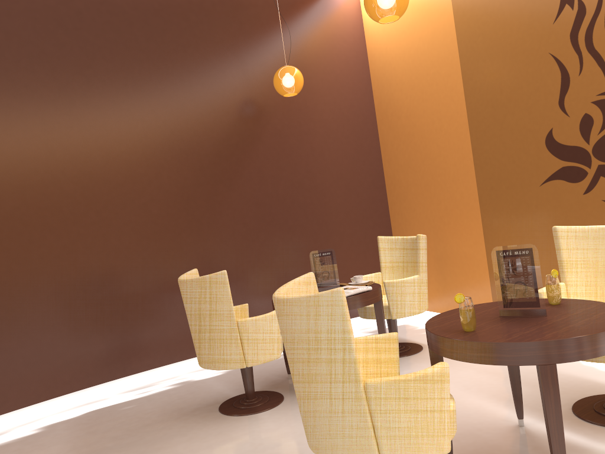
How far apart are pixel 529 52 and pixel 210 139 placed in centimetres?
299

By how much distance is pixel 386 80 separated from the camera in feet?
19.3

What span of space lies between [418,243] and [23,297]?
326 cm

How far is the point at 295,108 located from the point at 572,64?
9.36 ft

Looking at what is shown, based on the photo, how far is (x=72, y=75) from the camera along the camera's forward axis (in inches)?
182

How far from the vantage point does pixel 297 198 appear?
5.71 m

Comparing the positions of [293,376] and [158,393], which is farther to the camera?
[158,393]

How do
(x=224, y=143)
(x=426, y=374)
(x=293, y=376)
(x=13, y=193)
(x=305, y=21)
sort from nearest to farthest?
(x=426, y=374), (x=293, y=376), (x=13, y=193), (x=224, y=143), (x=305, y=21)

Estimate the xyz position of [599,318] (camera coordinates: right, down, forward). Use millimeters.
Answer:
(1257, 388, 2215)

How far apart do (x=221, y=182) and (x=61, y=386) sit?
2.34 meters

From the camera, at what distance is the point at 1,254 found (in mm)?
4162

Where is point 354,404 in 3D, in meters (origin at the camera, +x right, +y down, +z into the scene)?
(0.18, 0.62, 1.85)

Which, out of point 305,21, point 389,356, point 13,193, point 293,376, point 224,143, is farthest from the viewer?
point 305,21

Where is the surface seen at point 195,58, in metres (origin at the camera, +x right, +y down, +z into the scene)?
(-1.07, -1.70, 5.27)

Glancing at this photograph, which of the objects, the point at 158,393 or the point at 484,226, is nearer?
the point at 158,393

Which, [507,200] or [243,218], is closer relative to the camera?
[507,200]

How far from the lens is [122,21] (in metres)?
4.91

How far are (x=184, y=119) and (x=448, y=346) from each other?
12.4ft

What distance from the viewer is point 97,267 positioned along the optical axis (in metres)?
4.63

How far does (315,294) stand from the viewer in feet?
6.06

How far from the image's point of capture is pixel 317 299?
1832 millimetres

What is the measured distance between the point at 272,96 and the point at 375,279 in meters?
2.26

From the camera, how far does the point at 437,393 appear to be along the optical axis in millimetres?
1871
